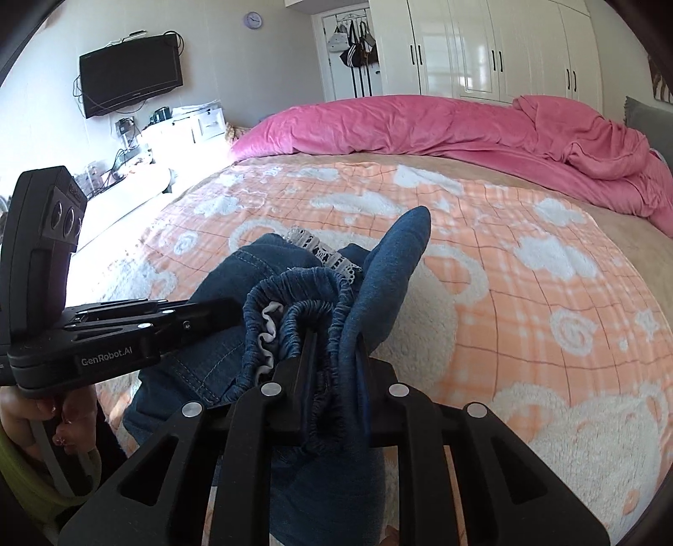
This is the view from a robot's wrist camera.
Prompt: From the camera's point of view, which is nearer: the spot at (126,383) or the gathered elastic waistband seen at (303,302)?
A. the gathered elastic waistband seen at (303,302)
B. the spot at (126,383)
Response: A. the gathered elastic waistband seen at (303,302)

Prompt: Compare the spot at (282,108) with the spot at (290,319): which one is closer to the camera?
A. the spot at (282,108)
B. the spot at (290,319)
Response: B. the spot at (290,319)

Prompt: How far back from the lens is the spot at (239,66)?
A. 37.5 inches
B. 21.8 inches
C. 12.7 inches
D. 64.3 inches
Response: D. 64.3 inches

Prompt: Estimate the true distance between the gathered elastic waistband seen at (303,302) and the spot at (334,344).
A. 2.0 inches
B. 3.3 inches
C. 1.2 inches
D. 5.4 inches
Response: C. 1.2 inches

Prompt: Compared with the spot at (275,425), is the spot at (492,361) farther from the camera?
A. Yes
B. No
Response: A. Yes

